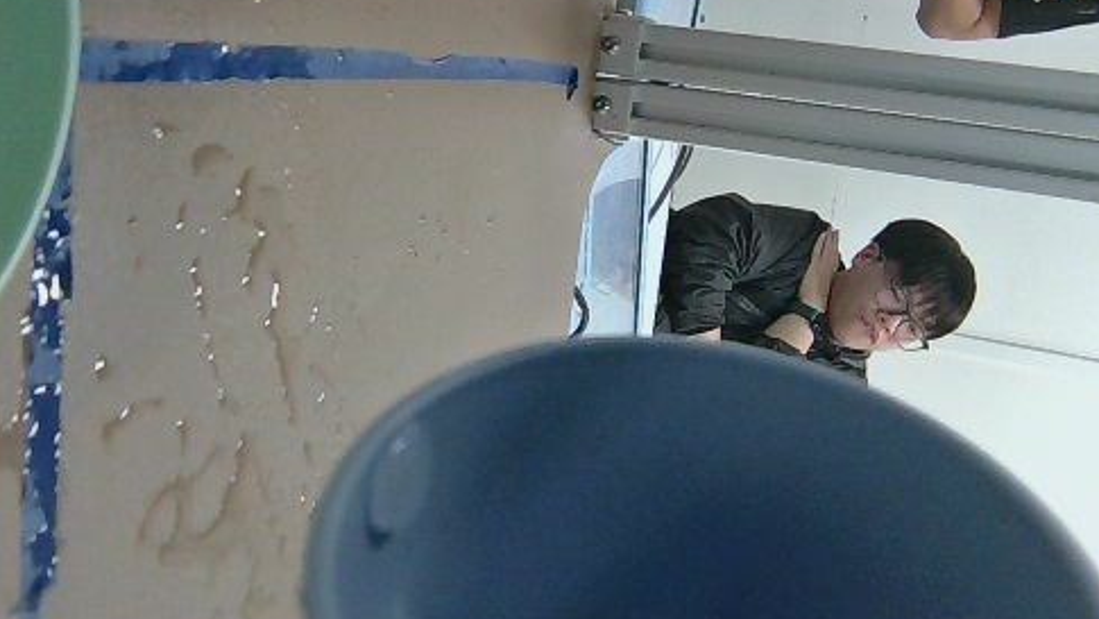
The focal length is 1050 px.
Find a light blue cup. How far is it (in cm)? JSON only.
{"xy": [665, 549], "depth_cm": 14.9}
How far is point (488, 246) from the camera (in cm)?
48.0
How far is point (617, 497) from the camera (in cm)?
14.7
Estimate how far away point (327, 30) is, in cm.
32.3
